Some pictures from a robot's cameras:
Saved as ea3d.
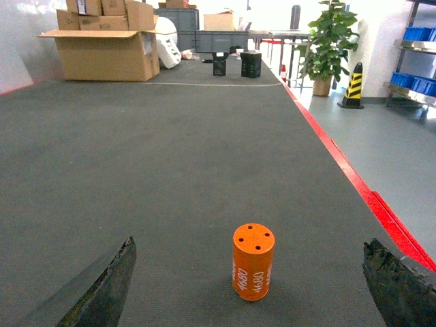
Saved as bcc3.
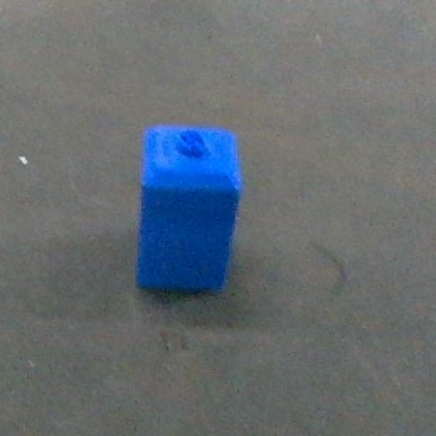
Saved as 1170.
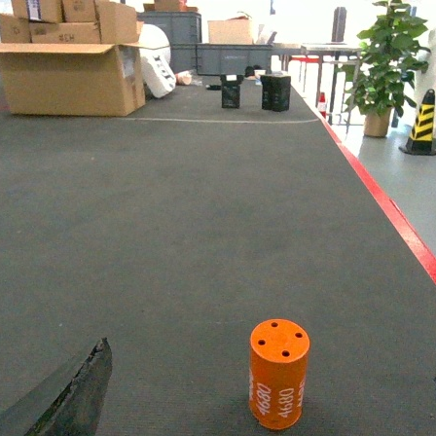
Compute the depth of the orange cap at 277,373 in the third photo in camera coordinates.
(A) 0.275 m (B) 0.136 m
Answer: (A) 0.275 m
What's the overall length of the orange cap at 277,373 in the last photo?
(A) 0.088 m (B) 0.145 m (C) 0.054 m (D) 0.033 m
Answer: (A) 0.088 m
